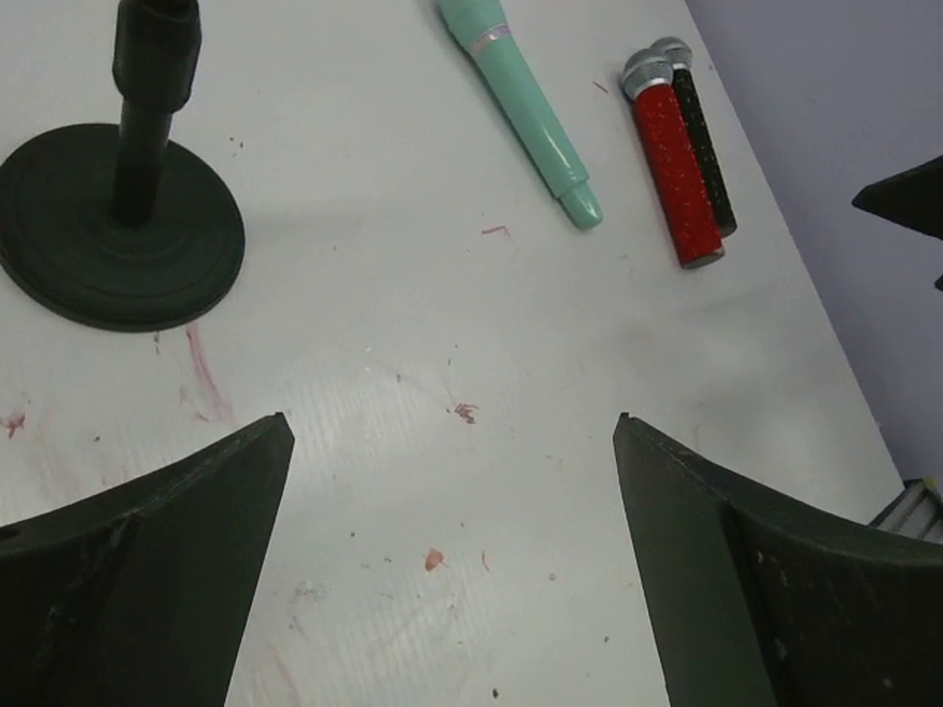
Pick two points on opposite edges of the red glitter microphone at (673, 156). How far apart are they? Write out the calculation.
Real size ~ 4.2 cm
Edges: (650, 165), (693, 150)
Apparent size = sqrt((693 - 650)**2 + (165 - 150)**2) = 46 px
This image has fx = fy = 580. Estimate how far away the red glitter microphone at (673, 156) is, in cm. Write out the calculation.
Depth = focal length * real size / apparent size = 580 * 4.2 / 46 = 53.0 cm
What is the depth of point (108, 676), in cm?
7.9
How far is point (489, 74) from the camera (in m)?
0.468
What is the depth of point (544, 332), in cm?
43.1
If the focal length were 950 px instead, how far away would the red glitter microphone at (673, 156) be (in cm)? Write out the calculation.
Depth = focal length * real size / apparent size = 950 * 4.2 / 46 = 86.7 cm
